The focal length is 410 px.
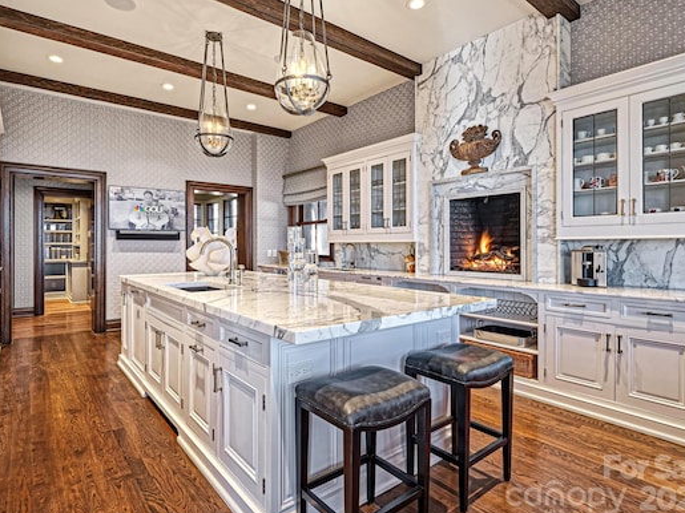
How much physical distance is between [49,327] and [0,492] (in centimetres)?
450

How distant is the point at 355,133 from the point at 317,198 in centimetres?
118

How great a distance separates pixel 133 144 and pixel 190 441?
15.8ft

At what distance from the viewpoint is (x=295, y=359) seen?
170cm

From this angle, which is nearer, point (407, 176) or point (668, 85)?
point (668, 85)

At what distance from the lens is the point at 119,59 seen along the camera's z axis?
13.9ft

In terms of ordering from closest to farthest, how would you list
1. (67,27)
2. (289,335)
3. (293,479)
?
(289,335), (293,479), (67,27)

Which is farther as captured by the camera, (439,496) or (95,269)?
(95,269)

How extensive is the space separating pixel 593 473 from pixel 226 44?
4431 millimetres

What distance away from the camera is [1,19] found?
10.5 ft

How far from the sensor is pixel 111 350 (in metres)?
4.54

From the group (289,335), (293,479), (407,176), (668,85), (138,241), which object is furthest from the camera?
(138,241)

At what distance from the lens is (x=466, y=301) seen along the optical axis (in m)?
2.18

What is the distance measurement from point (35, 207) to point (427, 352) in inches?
298

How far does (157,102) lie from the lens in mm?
5503

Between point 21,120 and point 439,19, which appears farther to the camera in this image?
point 21,120

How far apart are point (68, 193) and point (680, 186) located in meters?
8.53

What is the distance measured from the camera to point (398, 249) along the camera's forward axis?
17.2 ft

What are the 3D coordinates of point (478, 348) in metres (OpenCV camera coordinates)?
(0.68, 0.47, 2.16)

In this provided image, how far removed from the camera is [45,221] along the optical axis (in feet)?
27.4

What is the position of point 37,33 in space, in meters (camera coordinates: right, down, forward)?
(-2.67, -1.95, 3.42)

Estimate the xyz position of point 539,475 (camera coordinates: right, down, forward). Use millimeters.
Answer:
(1020, 1142, 2256)

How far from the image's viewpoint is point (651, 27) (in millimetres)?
3236
